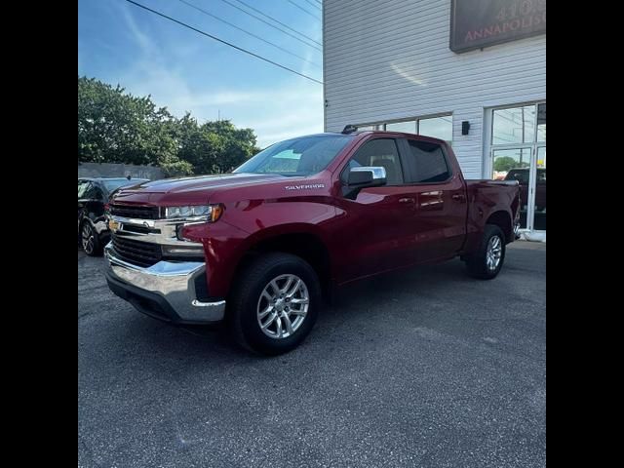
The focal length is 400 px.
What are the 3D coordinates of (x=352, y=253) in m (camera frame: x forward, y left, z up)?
(3.73, -0.38, -0.18)

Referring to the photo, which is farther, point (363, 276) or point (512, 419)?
point (363, 276)

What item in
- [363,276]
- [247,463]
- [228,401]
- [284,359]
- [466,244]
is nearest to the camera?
[247,463]

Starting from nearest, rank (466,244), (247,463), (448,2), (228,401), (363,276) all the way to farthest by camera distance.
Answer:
(247,463), (228,401), (363,276), (466,244), (448,2)

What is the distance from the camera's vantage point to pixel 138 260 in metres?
3.14

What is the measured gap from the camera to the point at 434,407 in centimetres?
253

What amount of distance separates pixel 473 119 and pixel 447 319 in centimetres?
742

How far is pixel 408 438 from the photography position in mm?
2225

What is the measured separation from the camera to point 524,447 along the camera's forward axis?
2.15 meters

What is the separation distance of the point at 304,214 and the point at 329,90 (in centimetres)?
1058

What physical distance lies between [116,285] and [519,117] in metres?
9.54

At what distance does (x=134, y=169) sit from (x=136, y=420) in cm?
2667

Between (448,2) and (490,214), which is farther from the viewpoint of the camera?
(448,2)

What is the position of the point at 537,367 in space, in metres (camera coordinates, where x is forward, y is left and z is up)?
(3.05, -1.72, -1.01)

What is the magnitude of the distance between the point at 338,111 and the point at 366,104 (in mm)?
1043

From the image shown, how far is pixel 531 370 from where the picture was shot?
9.87ft

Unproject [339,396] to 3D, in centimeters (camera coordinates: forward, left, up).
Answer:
(266, -18, -108)

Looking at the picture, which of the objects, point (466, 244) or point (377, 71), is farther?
point (377, 71)

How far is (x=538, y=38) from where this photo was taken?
348 inches

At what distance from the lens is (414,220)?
4324mm

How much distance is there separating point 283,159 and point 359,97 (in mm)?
8816

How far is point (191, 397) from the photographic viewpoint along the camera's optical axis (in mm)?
2688

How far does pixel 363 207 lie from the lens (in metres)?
3.76
